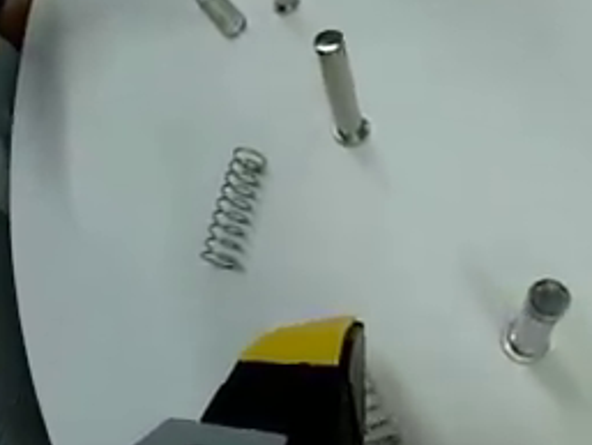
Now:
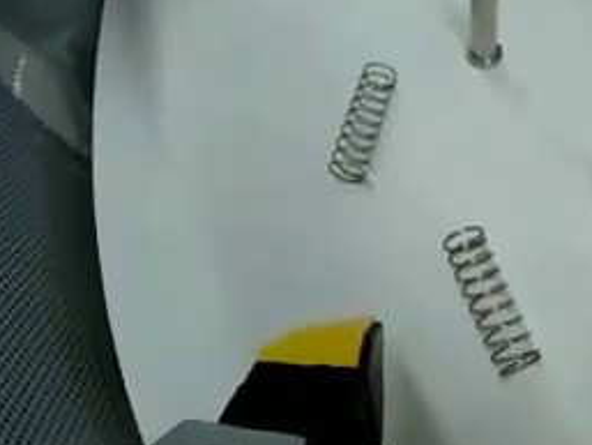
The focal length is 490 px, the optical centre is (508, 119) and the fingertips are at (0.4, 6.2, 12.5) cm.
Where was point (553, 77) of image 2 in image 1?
[423, 149]
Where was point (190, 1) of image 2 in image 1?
[96, 67]
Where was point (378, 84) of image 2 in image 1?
[247, 168]
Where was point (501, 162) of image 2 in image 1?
[365, 246]
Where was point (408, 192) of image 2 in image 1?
[280, 277]
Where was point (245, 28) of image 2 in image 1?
[137, 103]
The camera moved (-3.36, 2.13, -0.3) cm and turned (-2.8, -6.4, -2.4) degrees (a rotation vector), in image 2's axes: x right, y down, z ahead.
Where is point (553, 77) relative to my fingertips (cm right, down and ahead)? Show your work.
In image 1: (423, 149)
Lens distortion: small
With the camera's turn undone = (423, 149) rotated by (2.8, 6.4, 2.4) degrees = (478, 122)
Shift in x = 478 - 553 = -75 px
Pixels from centre = 478 - 508 = -30 px
Depth = (focal length * move right - pixels from centre * move ahead) / shift = (490 * (-3.36) - (-30) * (-0.3)) / (-75) = (-1646.4 - 9) / (-75) = -1655.4 / (-75) = 22.1 cm
Right of the camera = (x - centre x) * depth / focal length = (553 - 508) * 22.1 / 490 = 2.0 cm
Down from the camera = (y - centre y) * depth / focal length = (77 - 119) * 22.1 / 490 = -1.9 cm
Offset = (right, down, depth) - fingertips = (2.0, -1.9, 22.1) - (0.4, 6.2, 12.5) = (1.6, -8.1, 9.6) cm
If I closed now, would that point be between the fingertips? no
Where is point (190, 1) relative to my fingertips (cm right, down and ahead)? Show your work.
In image 1: (96, 67)
Lens distortion: too large to triangulate
Depth by eye ~ 24.8 cm
Right of the camera ~ -19.5 cm
Down from the camera ~ -7.2 cm
Offset = (right, down, depth) - fingertips = (-19.5, -7.2, 24.8) - (0.4, 6.2, 12.5) = (-19.9, -13.4, 12.3) cm
If I closed now, would that point be between the fingertips? no
